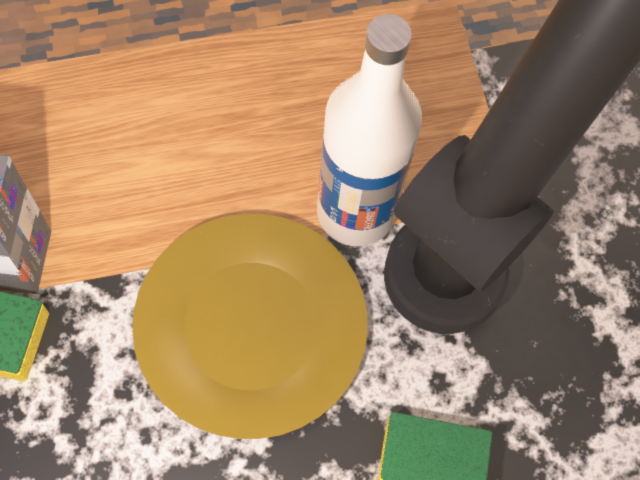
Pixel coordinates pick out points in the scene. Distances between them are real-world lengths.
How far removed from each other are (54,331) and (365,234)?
295 mm

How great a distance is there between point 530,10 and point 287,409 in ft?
3.95

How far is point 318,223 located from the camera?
3.097ft

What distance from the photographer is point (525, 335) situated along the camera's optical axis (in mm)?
912

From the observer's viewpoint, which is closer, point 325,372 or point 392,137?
point 392,137

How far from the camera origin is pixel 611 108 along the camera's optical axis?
3.291 ft

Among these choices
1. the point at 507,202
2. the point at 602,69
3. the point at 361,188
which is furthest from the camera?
the point at 361,188

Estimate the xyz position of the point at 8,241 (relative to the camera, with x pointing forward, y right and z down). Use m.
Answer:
(0.805, -0.253, 0.001)

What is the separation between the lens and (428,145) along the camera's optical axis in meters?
0.98

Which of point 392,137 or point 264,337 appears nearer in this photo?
point 392,137

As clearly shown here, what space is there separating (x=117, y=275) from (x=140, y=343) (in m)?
0.07

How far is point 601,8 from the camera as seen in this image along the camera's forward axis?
0.60 metres

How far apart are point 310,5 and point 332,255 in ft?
3.31

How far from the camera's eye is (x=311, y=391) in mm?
873

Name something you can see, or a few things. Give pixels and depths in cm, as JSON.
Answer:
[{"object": "plate", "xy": [250, 326], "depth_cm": 90.0}]

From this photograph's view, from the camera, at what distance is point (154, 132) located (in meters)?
0.97

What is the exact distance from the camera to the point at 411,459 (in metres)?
0.83

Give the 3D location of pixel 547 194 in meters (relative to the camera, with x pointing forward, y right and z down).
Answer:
(0.965, 0.221, -0.044)
